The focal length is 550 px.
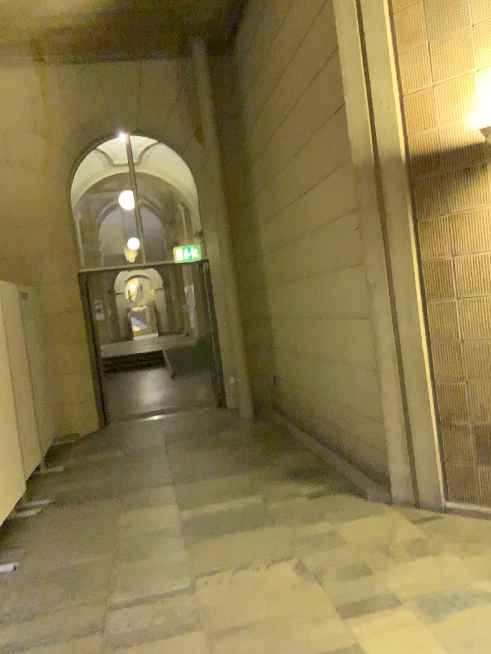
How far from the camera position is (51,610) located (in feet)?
9.11

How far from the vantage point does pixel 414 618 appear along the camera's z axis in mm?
2377

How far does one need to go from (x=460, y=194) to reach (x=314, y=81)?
2006 millimetres

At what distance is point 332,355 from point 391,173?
77.2 inches

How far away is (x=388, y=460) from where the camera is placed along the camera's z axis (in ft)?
11.9

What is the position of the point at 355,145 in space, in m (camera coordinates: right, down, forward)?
(0.71, -1.12, 3.51)

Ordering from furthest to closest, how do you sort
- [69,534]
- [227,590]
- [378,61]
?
[69,534] > [378,61] > [227,590]

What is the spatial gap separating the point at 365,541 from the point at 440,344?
1.25 metres

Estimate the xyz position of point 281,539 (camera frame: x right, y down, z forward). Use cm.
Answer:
(22, 133, 332)

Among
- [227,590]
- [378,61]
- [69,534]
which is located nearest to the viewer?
[227,590]

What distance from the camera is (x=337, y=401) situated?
4.87 metres

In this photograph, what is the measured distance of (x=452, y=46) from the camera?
10.2 feet

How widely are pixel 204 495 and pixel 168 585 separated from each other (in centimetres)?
136

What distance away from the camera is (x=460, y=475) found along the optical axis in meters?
3.34

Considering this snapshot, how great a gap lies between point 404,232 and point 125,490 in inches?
120

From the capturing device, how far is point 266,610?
2562 mm

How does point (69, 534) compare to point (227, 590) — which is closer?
point (227, 590)

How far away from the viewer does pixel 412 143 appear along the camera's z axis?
10.9ft

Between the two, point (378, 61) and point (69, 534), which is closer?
point (378, 61)

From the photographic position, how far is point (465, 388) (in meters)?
3.26

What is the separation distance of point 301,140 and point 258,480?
302 centimetres

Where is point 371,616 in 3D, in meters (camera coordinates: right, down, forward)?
(0.56, 1.31, 2.43)
